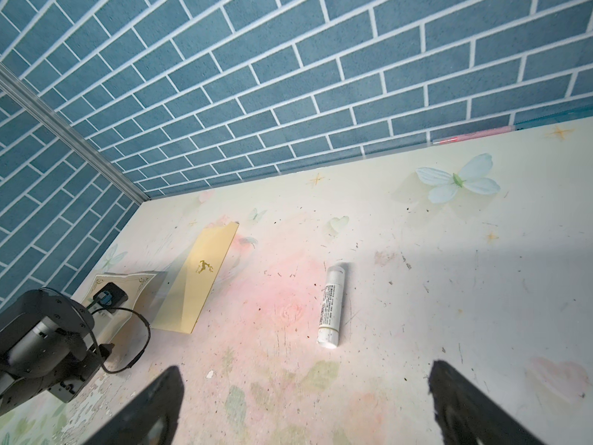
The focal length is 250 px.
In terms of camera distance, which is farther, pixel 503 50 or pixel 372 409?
pixel 503 50

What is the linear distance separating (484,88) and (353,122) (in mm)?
209

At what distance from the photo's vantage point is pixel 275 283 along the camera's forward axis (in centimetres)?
40.5

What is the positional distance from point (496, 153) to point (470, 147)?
0.039 m

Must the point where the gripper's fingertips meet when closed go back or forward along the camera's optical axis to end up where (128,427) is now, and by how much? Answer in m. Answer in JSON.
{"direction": "back", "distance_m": 0.027}

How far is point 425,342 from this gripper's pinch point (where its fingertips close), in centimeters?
23.3

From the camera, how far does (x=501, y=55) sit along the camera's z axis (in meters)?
0.356

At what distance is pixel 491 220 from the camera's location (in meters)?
0.318

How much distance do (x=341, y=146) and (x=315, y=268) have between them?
0.277 meters

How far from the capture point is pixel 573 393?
19.7 centimetres

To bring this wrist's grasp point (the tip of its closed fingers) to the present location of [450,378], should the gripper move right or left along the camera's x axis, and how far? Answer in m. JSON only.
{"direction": "right", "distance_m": 0.049}

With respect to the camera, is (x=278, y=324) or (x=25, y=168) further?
(x=25, y=168)

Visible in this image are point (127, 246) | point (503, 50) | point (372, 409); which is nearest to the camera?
point (372, 409)

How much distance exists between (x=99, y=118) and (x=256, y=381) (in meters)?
0.744

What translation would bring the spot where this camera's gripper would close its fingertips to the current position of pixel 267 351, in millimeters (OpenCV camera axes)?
(-40, 112, 247)

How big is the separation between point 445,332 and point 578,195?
0.752 ft

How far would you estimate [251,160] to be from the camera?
0.647 meters

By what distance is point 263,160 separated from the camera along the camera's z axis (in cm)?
63.7

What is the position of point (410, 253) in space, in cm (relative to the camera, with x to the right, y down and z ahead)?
(15.7, 4.0, 33.8)

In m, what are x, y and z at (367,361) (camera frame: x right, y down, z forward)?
(0.081, 0.149, 0.279)

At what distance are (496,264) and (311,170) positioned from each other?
373 mm

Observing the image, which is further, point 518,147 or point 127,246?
point 127,246

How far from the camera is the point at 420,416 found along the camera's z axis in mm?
230

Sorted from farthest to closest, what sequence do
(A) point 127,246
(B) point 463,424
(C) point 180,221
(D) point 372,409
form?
(A) point 127,246 > (C) point 180,221 > (D) point 372,409 > (B) point 463,424

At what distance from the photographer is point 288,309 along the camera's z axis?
0.364m

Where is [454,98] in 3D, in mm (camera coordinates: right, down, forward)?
(260, -189, 412)

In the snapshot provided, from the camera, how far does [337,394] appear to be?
0.891 feet
